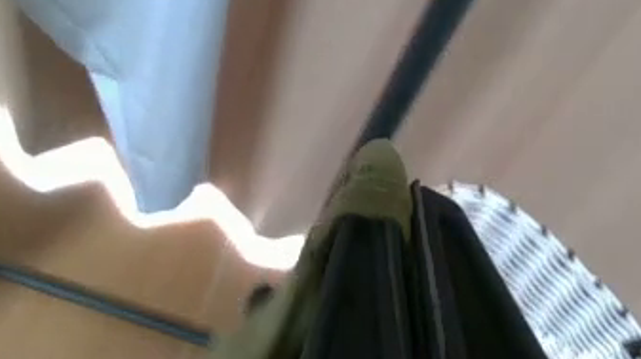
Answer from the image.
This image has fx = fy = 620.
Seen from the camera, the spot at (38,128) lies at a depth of 0.798 metres.
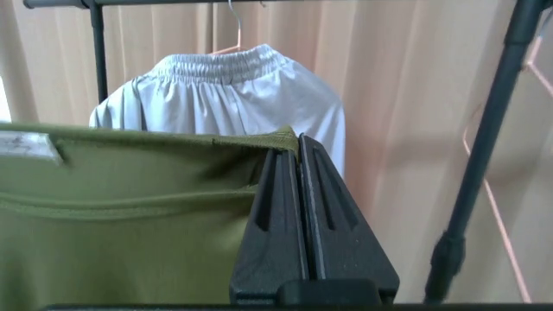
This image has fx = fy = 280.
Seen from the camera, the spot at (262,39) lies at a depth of 0.593 metres.
